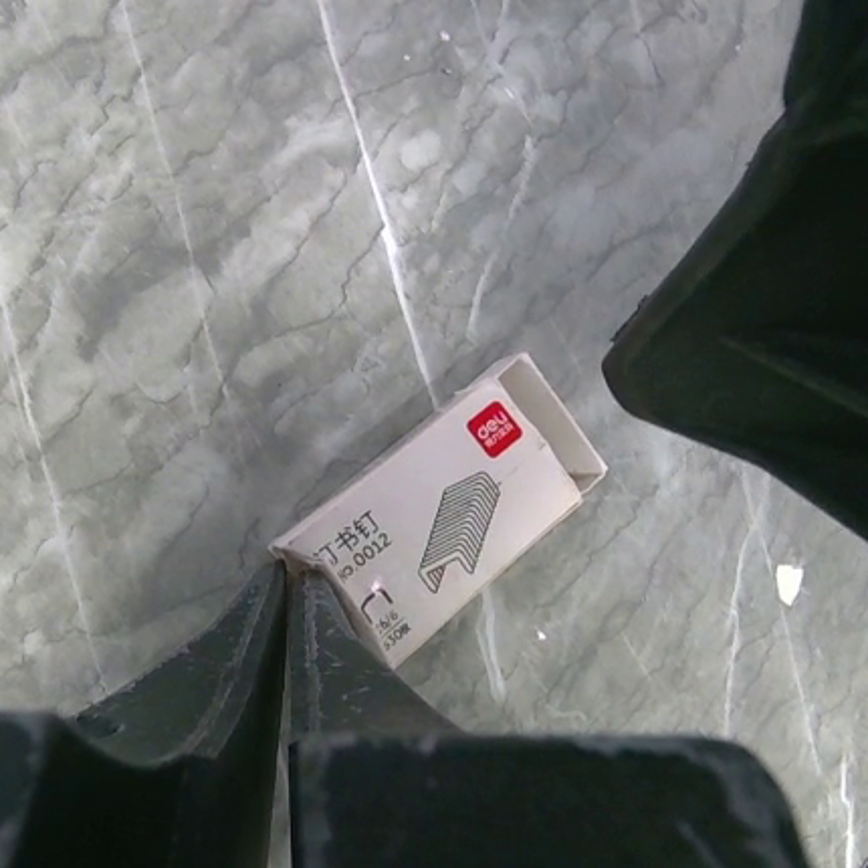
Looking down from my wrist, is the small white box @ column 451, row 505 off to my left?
No.
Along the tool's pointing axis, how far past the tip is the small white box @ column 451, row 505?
0.4 in.
